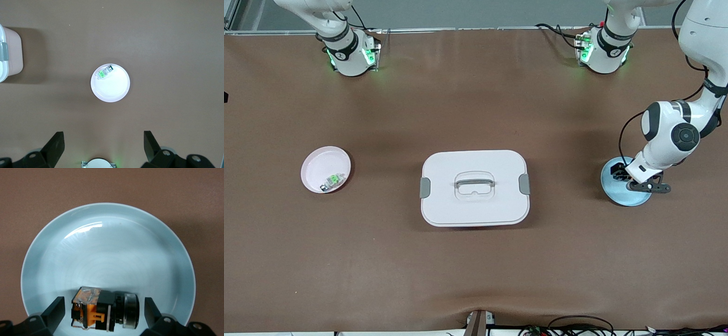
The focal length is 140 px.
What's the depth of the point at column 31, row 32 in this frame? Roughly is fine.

Somewhere near 0.61 metres.

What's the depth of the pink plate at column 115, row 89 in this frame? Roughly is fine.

Somewhere near 0.66 metres.

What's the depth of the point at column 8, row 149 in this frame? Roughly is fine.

Somewhere near 0.72 metres.

